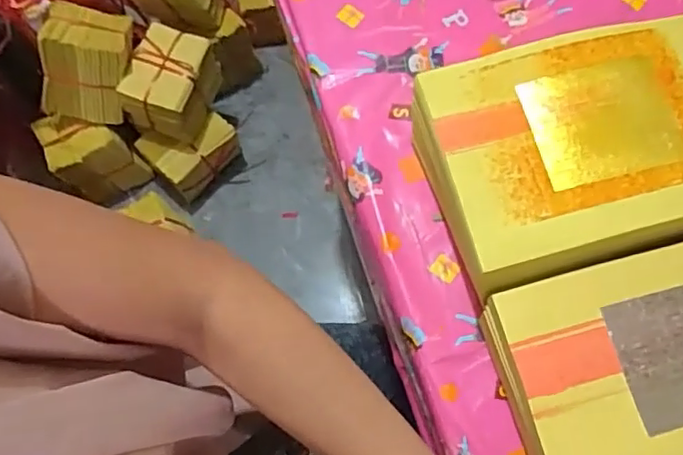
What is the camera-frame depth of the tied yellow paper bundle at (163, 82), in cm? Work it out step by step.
Edges: (192, 33), (148, 133)
Actual span across the line of sight: about 21.2 cm
Apparent span = sqrt((192 - 148)^2 + (133 - 33)^2) = 109 px
Focal length: about 600 px
Distance from the camera = focal length * actual span / apparent span = 600 * 21.2 / 109 = 116.7 cm
